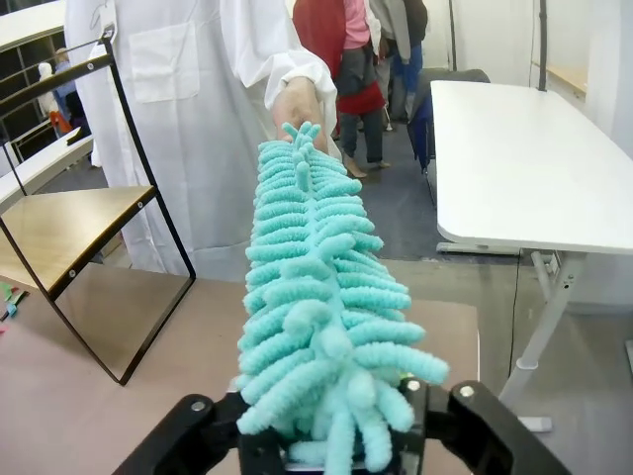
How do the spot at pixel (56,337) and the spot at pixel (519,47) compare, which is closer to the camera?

spot at pixel (56,337)

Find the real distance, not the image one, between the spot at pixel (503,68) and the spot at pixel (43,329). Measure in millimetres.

3656

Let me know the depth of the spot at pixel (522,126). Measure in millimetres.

860

